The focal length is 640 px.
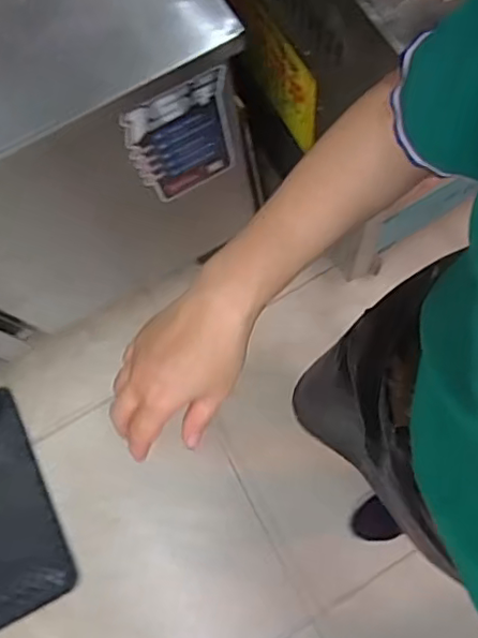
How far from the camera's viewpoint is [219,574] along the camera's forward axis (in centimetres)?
142.3

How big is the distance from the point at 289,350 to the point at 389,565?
0.496 m

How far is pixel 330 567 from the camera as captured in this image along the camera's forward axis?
139.8 cm

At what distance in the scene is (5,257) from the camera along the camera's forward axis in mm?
982

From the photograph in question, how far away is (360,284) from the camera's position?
4.722 ft

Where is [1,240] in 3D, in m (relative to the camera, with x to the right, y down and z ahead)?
(-0.333, -0.118, 0.932)

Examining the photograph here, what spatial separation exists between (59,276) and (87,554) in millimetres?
630

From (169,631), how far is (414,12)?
4.188 ft

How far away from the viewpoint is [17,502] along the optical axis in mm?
1465

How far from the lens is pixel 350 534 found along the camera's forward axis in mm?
1396

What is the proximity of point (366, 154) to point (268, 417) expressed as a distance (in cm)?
102.1

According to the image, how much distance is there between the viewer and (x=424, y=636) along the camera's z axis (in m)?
1.354

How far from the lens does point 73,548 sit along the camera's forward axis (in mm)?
1442

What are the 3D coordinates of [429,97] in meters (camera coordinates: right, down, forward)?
(0.110, -0.128, 0.347)

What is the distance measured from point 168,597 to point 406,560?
50.0 centimetres

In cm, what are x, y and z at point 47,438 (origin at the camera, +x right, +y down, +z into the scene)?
(-41.2, 25.0, 148.7)

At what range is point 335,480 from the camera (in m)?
1.393
